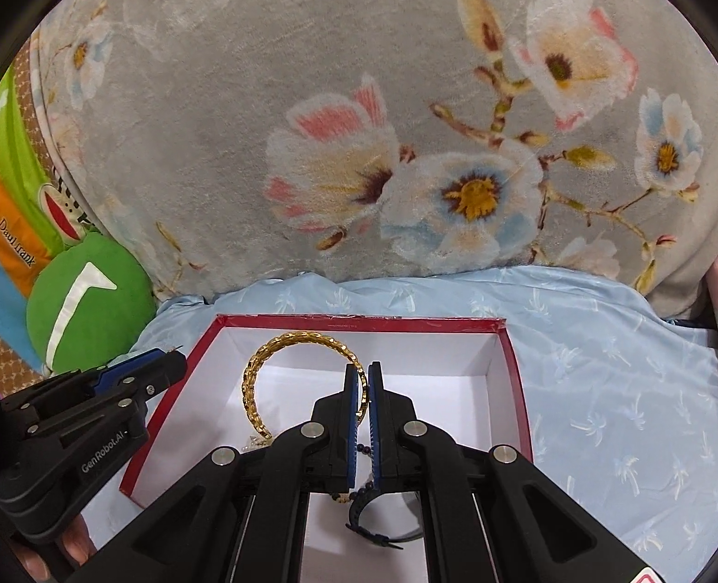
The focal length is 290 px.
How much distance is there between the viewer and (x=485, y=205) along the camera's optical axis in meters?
0.317

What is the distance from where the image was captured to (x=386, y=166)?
30.3cm

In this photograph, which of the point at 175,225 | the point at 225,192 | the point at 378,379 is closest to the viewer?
the point at 378,379

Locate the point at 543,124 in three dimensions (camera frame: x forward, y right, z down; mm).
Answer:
(224, 197, -183)

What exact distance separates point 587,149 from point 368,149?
265 mm

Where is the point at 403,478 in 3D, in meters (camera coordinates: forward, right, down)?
(0.064, 0.012, 0.050)

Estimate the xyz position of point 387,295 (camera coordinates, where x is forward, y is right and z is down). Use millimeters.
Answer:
(370, 37, 6)

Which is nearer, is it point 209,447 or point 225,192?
point 209,447

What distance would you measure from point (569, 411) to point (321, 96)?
17.01 inches

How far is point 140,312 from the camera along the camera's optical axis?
1.605 ft

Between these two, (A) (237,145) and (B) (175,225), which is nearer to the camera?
(A) (237,145)

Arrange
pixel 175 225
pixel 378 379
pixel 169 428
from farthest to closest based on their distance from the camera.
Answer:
pixel 175 225 > pixel 169 428 > pixel 378 379

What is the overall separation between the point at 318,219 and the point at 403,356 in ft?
0.674

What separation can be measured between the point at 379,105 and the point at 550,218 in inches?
10.30

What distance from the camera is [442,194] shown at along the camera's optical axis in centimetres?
32.0

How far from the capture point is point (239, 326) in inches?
12.95

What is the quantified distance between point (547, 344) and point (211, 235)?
1.634 ft

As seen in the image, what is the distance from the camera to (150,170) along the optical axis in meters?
0.319

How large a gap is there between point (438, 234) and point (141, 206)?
1.563 ft

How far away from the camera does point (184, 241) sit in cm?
42.0

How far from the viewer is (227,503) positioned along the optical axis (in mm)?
50

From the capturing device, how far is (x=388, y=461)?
6.9 cm

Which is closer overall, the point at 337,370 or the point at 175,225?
the point at 337,370
